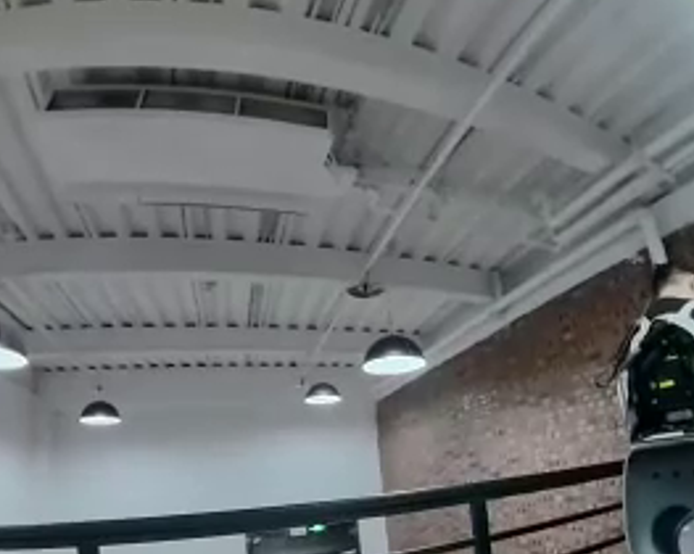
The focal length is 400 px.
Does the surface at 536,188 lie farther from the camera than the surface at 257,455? no
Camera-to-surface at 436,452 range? It's 4.70m away.
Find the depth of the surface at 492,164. Looks like 2.74m.
